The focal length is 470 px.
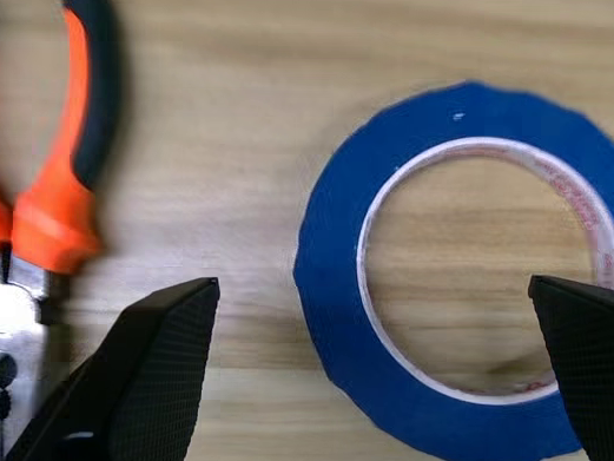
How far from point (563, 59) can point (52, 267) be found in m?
0.183

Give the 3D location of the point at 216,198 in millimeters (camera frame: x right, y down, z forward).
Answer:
(-29, -10, 151)

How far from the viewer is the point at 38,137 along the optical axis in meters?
0.149

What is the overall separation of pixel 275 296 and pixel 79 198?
0.064 m

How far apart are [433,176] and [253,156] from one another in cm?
6.0

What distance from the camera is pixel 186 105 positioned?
0.510ft

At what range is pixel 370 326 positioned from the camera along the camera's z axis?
0.141 metres

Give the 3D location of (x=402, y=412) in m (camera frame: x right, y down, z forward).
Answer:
(0.029, 0.055, 0.137)

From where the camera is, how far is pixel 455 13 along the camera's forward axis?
6.56 inches

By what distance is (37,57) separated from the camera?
0.154 metres

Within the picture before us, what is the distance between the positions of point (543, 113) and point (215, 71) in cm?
11.2

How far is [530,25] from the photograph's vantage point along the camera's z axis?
0.168 metres

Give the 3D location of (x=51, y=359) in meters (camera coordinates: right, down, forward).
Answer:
(-0.072, 0.036, 0.133)

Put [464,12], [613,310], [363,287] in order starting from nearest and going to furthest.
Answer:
[613,310] < [363,287] < [464,12]

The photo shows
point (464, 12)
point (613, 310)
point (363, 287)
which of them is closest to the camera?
point (613, 310)

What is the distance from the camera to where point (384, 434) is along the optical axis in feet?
0.458

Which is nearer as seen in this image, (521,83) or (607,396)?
(607,396)

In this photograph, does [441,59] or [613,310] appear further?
[441,59]

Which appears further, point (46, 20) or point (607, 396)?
point (46, 20)

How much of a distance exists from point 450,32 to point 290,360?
0.412 feet

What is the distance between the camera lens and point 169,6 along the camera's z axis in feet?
0.528

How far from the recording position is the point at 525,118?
0.156 m

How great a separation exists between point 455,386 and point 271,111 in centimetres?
10.7
